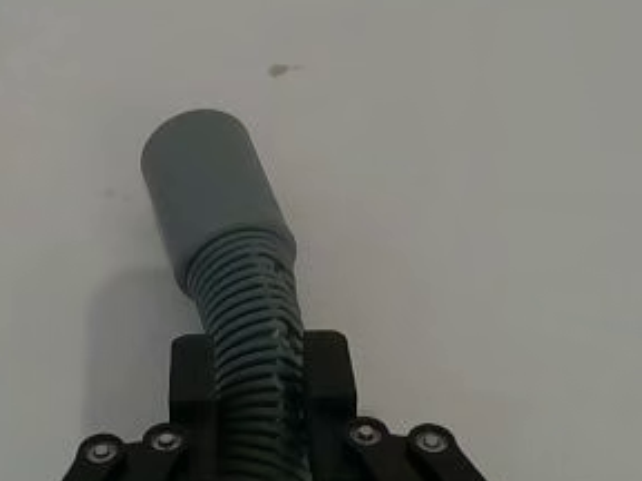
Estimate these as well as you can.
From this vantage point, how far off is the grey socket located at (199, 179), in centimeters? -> 18.7 cm
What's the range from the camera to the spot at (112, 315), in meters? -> 0.190 m
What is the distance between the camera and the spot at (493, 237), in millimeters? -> 206 mm
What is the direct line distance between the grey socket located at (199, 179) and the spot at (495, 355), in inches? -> 2.9 in
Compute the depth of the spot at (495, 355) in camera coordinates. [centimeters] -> 19.0 cm
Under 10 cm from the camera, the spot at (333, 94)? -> no
